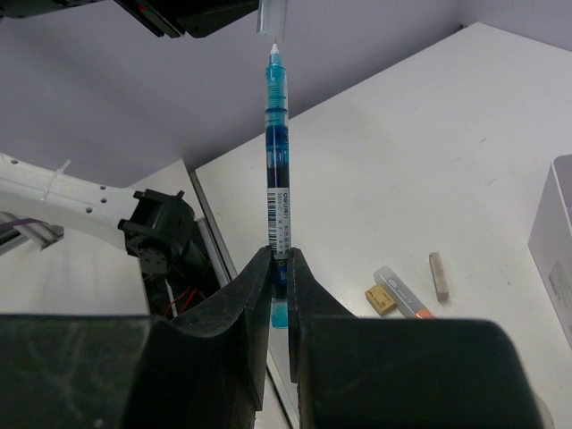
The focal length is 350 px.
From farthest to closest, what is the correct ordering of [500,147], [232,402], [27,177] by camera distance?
1. [500,147]
2. [27,177]
3. [232,402]

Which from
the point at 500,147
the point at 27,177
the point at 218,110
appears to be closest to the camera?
the point at 27,177

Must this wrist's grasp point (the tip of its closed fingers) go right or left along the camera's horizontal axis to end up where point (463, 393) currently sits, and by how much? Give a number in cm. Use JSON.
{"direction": "right", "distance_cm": 2.0}

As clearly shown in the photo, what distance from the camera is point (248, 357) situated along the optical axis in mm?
65

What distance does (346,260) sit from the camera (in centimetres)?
47.8

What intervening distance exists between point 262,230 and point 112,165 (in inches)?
14.10

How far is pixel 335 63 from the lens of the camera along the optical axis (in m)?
0.75

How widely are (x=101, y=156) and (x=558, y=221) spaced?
717mm

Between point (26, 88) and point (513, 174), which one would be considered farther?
point (26, 88)

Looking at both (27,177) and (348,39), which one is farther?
(348,39)

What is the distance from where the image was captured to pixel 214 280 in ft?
1.69

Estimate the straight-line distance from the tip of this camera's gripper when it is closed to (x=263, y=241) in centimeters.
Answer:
39.7

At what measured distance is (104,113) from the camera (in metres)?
0.62

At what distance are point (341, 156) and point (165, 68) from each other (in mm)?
348

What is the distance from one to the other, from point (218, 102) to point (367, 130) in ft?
0.98

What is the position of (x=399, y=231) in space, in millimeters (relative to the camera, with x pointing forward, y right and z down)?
(483, 145, 27)

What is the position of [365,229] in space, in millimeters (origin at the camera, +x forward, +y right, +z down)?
(502, 102, 25)

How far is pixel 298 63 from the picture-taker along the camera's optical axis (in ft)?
2.35

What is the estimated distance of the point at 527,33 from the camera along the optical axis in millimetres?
669

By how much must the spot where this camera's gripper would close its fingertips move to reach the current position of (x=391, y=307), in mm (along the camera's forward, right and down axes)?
(265, 122, 94)

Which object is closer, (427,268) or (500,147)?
(427,268)

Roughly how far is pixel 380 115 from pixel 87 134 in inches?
21.27

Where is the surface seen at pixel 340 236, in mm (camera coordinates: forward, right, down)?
(507, 68, 35)

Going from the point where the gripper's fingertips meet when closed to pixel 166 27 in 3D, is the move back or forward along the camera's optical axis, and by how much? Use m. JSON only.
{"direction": "forward", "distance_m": 0.060}

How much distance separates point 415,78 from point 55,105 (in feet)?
2.17

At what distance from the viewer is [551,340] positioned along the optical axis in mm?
349

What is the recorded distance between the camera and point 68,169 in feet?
2.17
